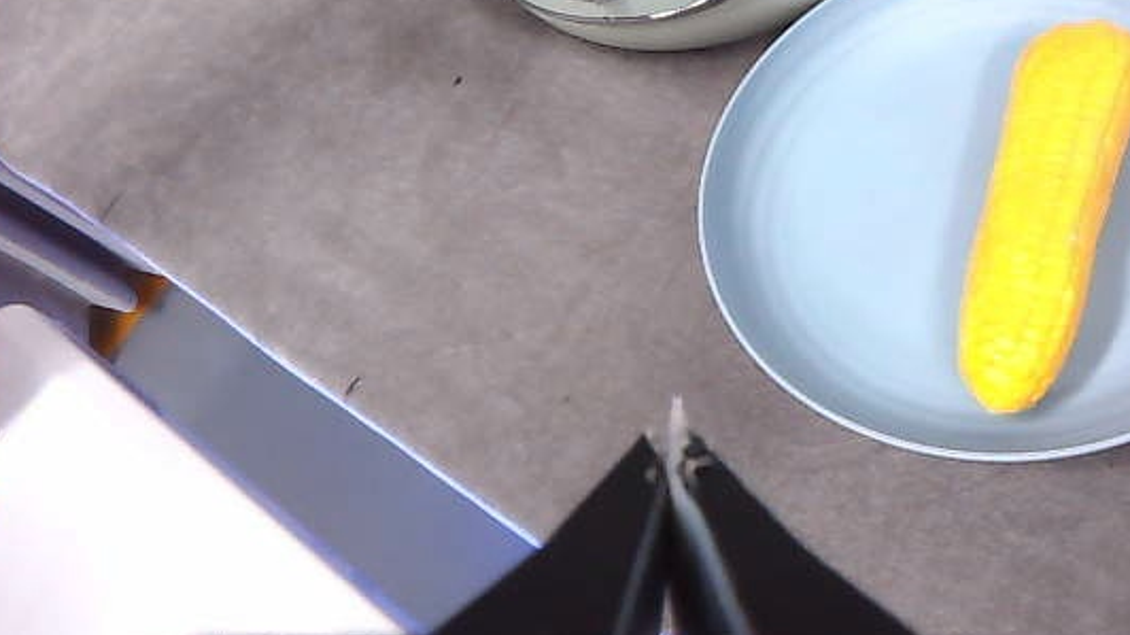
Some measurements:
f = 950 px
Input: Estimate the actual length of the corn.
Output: roughly 13.0 cm
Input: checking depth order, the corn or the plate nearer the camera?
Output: the corn
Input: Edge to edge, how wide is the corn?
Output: roughly 3.5 cm
